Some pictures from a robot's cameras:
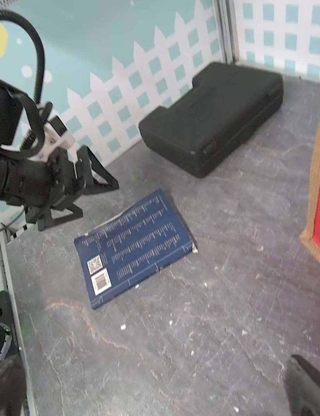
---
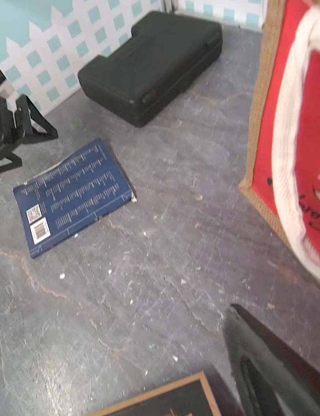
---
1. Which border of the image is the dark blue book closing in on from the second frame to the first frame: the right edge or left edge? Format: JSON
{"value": "right edge"}
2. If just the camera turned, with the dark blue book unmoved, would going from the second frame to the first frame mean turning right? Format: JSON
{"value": "no"}
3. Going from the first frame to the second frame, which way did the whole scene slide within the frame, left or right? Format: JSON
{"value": "left"}
